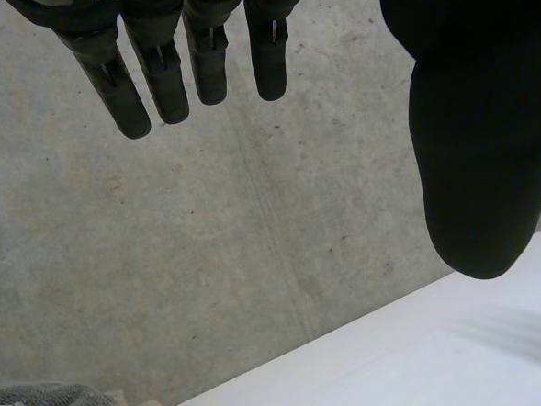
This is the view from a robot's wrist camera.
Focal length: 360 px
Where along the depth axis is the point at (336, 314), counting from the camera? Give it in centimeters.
The depth is 72.8cm.
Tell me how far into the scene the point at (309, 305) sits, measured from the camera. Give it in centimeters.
Maybe 71.5cm.
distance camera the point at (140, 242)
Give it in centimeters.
About 64.4cm from the camera.
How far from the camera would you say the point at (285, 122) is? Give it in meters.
Approximately 0.733m.
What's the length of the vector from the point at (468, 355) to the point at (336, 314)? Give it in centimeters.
It comes to 29.0cm.
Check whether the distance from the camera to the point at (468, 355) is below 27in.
Yes
